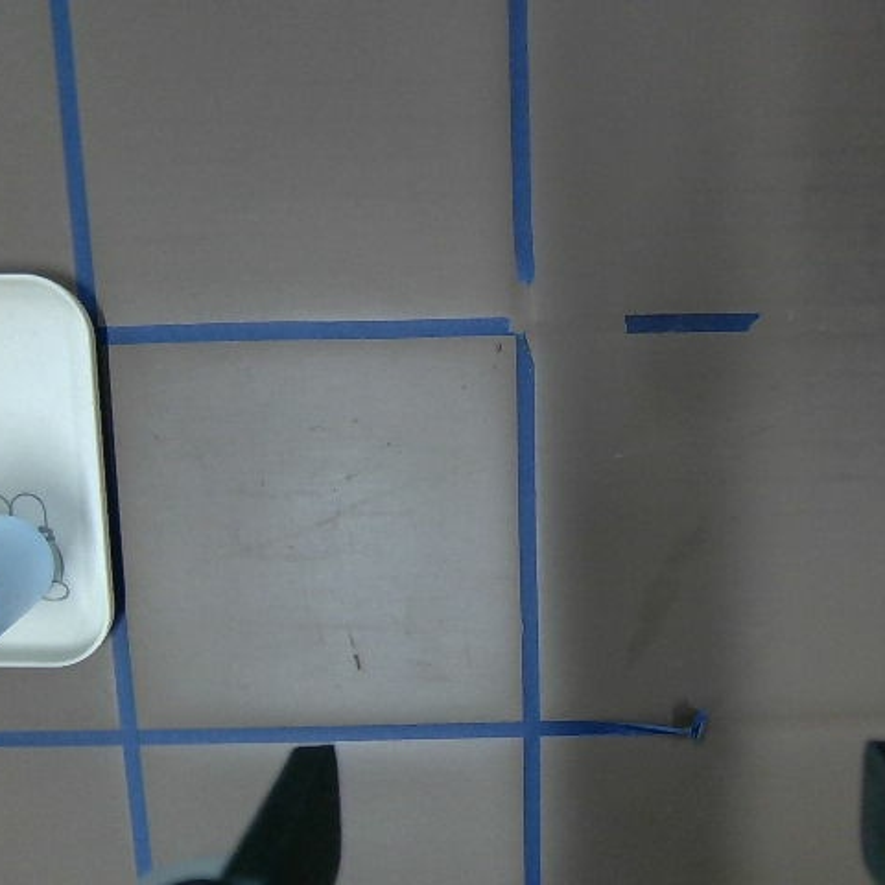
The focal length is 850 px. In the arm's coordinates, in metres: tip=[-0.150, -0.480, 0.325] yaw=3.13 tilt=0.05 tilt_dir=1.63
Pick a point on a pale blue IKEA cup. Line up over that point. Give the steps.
Pale blue IKEA cup: pixel (0, 563)
Where the gripper would land: (559, 455)
Error right in the picture ≈ -0.287 m
Error up in the picture ≈ -0.044 m
Picture right, in the arm's axes = (cos(yaw), sin(yaw)) = (cos(3.13), sin(3.13)) = (-1.000, 0.012)
Picture up, in the arm's axes = (-sin(yaw), cos(yaw)) = (-0.012, -1.000)
Move = error right * picture right + error up * picture up = -0.287 * (-1.000, 0.012) + (-0.044) * (-0.012, -1.000) = (0.288, 0.041) m
Goal = tip + move = (-0.150, -0.480) + (0.288, 0.041) = (0.138, -0.439) m
Length of the move = sqrt(0.288^2 + 0.041^2) = 0.291 m
Lined up already (within 0.02 m)? 0.291 >= 0.02, so no
